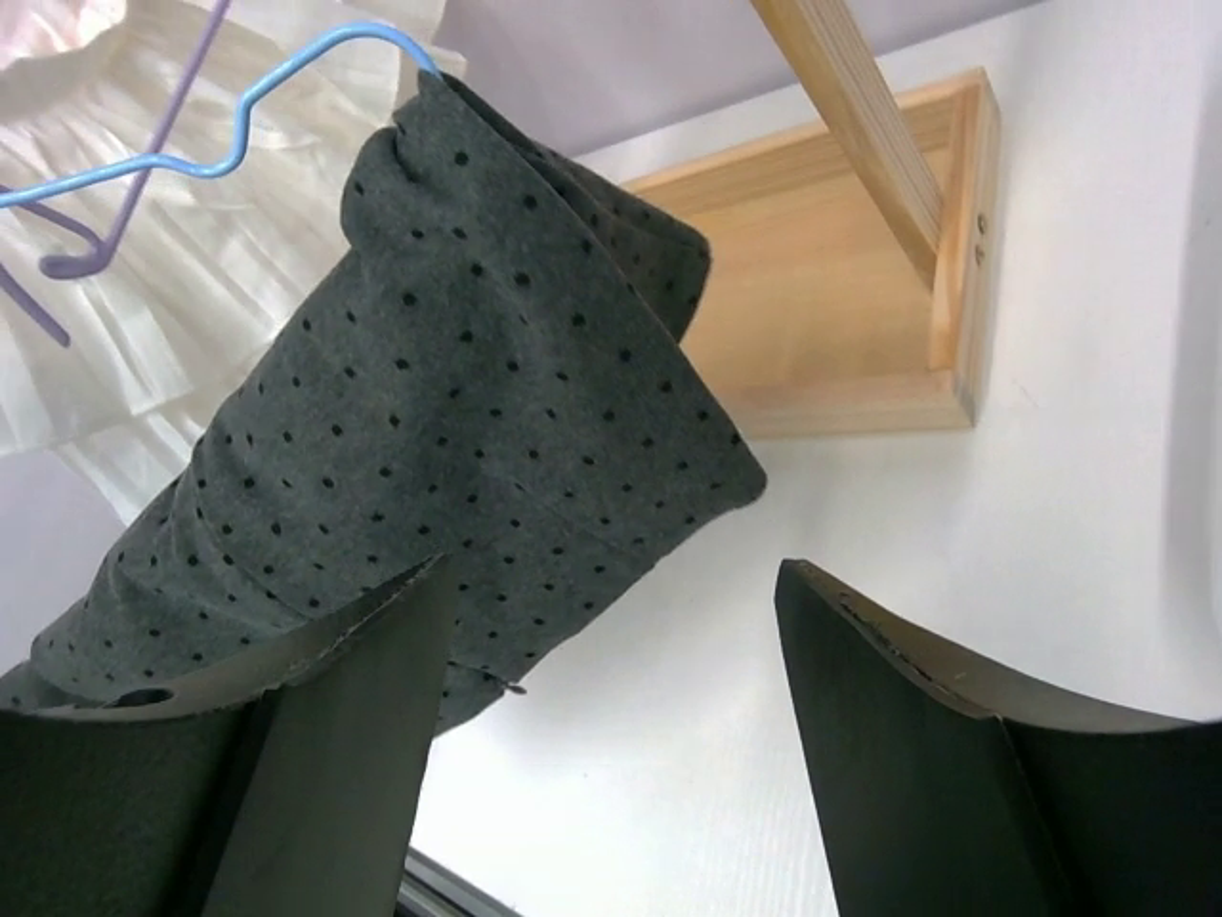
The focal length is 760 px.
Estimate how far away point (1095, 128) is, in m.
0.479
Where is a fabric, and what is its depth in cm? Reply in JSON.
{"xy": [482, 396], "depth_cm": 26.2}
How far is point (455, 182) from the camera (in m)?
0.221
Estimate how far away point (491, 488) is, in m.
0.285
